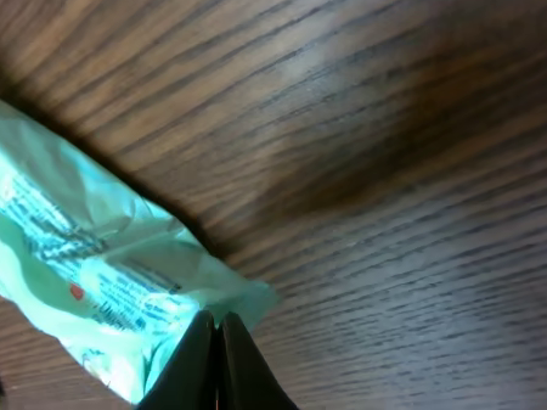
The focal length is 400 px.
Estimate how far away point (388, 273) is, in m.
0.106
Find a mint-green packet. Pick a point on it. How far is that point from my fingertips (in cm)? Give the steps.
Where the fingertips would meet: at (214, 334), depth: about 9.5 cm
Mint-green packet: at (62, 240), depth: about 10.6 cm
Forward = object depth - fingertip depth = 10.6 - 9.5 = 1.1 cm
Right of the fingertips: about -4.1 cm
Down from the fingertips: about -2.1 cm
Straight-line distance = sqrt(forward^2 + right^2 + down^2) = sqrt(1.1^2 + (-4.1)^2 + (-2.1)^2) = 4.7 cm
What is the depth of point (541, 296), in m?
0.093
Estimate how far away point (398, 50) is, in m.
0.087
